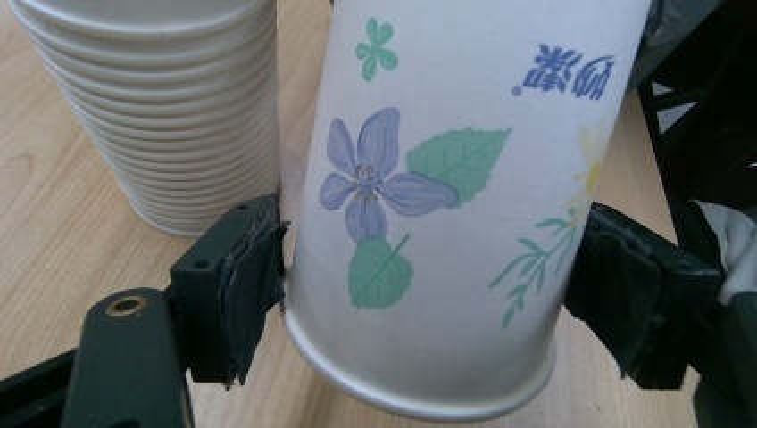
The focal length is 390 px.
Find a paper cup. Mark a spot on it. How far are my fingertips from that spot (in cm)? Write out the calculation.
Where the fingertips would meet: at (411, 240), depth ≈ 11.4 cm
Paper cup: at (474, 86), depth ≈ 5.7 cm
Forward = object depth − fingertip depth = 5.7 − 11.4 = -5.7 cm
Right of the fingertips ≈ 0.4 cm
Down from the fingertips ≈ -2.6 cm
Total distance = √(forward² + right² + down²) = √((-5.7)² + 0.4² + (-2.6)²) = 6.3 cm
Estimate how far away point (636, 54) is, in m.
0.063
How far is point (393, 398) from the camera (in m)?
0.074
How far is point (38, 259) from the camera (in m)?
0.159
